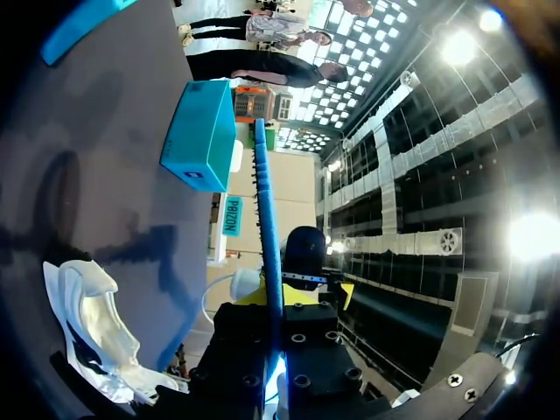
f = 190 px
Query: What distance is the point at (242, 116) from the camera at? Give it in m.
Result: About 3.401 m.
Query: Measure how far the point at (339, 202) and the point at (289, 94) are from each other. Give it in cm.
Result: About 460.2 cm, straight-line.
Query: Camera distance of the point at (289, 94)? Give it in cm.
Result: Roughly 323.1 cm from the viewpoint.
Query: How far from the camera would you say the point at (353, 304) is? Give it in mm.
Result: Estimated at 5407 mm.
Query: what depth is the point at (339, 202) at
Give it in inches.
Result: Close to 266.8 in.
